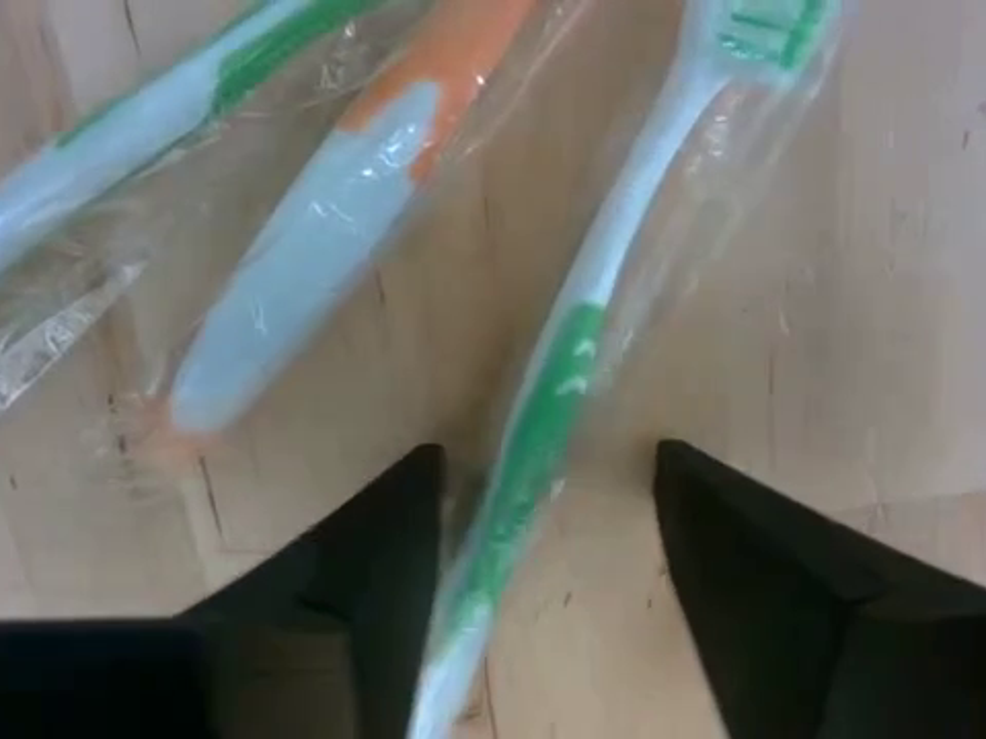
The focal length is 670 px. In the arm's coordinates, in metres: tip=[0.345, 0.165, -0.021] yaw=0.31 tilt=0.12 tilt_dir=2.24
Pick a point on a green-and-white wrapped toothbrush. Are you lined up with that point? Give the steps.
Green-and-white wrapped toothbrush: at (567, 380)
Where the gripper would land: (562, 475)
Gap right in the picture ≈ 0.000 m
Gap up in the picture ≈ 0.020 m
Picture right, in the arm's axes = (cos(yaw), sin(yaw)) = (cos(0.31), sin(0.31)) = (0.952, 0.305)
Picture up, in the arm's axes = (-sin(yaw), cos(yaw)) = (-0.305, 0.952)
Move = gap right × picture right + gap up × picture up = 0.000 × (0.952, 0.305) + 0.020 × (-0.305, 0.952) = (-0.006, 0.019) m
New position = tip + move = (0.345, 0.165) + (-0.006, 0.019) = (0.339, 0.184) m
Distance to move = √((-0.006)² + 0.019²) = 0.01992 m
Lined up (within 0.02 m)? 0.01992 < 0.02, so yes
